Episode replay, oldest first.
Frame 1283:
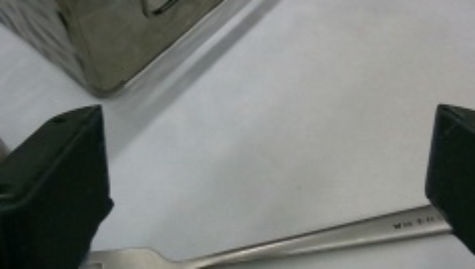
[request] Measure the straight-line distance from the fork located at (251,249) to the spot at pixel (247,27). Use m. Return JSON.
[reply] {"result_m": 0.122}
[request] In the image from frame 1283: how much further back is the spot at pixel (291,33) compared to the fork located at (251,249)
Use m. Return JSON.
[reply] {"result_m": 0.060}
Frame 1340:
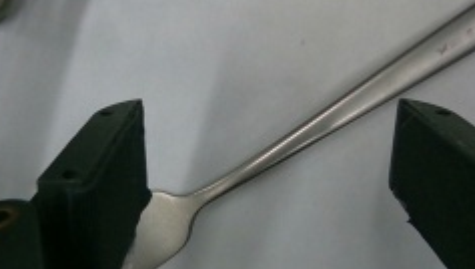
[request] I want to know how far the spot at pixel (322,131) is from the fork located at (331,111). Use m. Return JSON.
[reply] {"result_m": 0.007}
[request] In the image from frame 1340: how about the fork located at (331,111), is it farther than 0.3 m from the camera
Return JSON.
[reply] {"result": false}
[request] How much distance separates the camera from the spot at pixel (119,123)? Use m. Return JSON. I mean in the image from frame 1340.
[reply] {"result_m": 0.087}
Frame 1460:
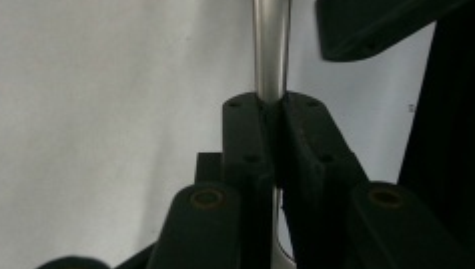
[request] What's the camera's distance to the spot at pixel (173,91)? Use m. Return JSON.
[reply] {"result_m": 0.148}
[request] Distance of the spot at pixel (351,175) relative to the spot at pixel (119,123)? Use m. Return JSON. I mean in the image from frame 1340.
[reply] {"result_m": 0.084}
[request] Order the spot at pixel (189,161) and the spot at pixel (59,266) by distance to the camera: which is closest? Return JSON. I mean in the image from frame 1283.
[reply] {"result": "spot at pixel (59,266)"}
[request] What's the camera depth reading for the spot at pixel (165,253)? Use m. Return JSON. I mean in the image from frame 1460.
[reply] {"result_m": 0.057}
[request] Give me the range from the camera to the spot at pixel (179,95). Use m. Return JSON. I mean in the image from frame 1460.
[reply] {"result_m": 0.149}
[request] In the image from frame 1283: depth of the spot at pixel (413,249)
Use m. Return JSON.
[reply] {"result_m": 0.186}
